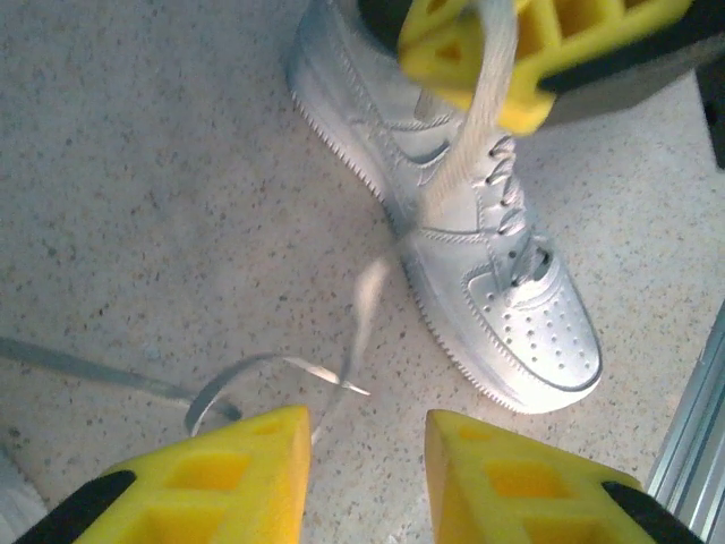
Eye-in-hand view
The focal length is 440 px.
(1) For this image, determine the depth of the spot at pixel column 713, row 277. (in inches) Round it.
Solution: 14
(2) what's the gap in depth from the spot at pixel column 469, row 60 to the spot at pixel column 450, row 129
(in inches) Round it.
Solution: 4
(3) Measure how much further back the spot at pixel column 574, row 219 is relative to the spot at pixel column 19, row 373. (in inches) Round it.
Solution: 5
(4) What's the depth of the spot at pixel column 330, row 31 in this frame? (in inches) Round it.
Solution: 9
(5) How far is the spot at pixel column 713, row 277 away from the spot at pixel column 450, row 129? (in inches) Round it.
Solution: 12
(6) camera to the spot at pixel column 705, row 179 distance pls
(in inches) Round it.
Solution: 16
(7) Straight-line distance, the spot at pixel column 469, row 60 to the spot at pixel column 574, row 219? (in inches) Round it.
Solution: 11
